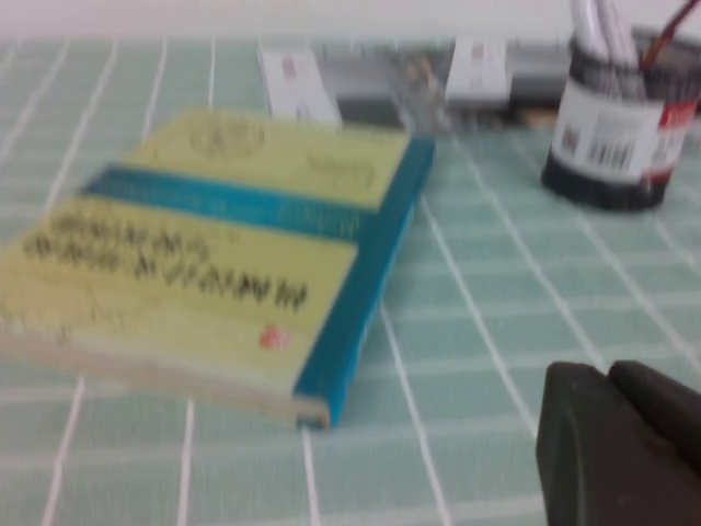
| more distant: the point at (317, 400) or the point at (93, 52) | point at (93, 52) |
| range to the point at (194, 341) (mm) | 298 |
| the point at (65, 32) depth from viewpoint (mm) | 721 |
